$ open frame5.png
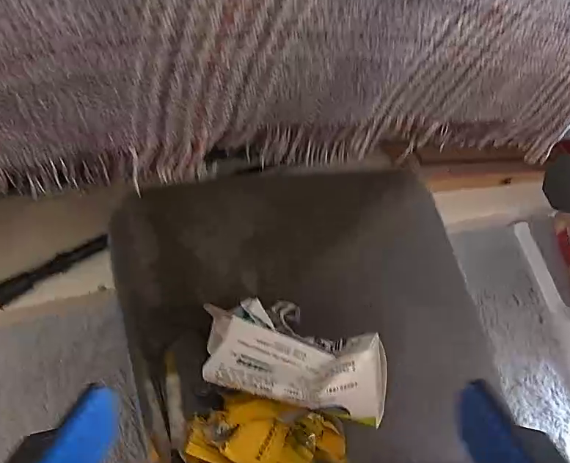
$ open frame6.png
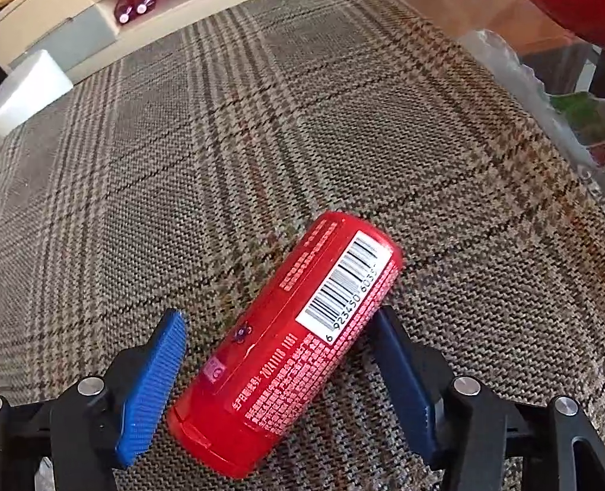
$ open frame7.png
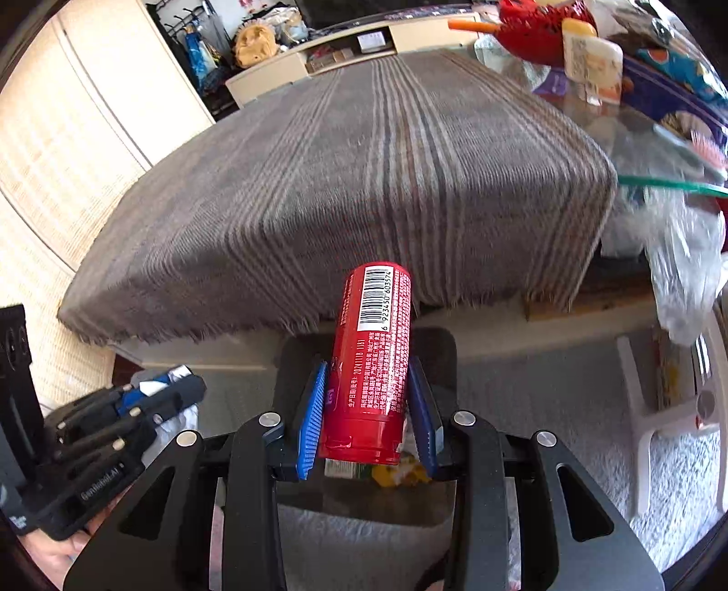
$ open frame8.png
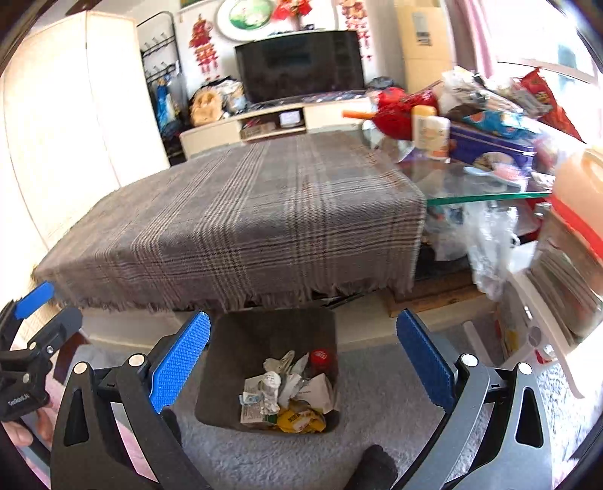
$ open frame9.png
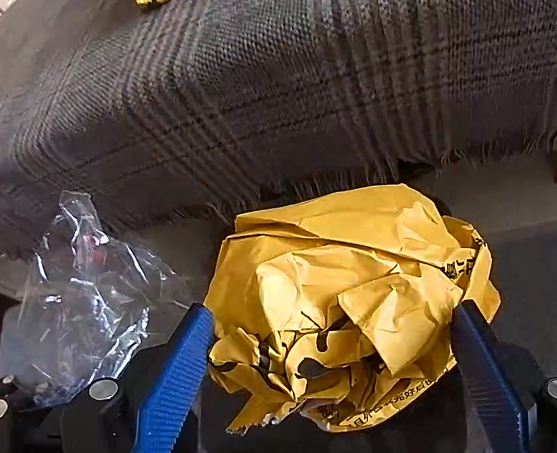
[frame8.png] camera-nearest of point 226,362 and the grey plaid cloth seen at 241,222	The grey plaid cloth seen at 241,222
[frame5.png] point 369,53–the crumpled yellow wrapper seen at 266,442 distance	11 inches
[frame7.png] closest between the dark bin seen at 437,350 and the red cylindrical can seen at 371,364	The red cylindrical can
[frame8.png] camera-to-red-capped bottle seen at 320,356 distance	15 inches
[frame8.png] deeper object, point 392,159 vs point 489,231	Point 392,159
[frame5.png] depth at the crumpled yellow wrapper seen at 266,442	12 inches
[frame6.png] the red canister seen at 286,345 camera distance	4 inches
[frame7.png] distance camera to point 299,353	12 inches
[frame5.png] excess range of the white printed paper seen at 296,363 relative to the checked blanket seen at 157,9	8 inches
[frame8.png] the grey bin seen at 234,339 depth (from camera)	14 inches
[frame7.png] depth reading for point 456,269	8 inches
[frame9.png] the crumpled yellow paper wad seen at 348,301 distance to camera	4 inches
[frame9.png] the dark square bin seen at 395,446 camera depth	9 inches
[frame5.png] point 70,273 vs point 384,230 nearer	Point 384,230
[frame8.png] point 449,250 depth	15 inches
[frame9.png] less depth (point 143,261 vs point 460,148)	Point 143,261
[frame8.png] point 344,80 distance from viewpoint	65 inches
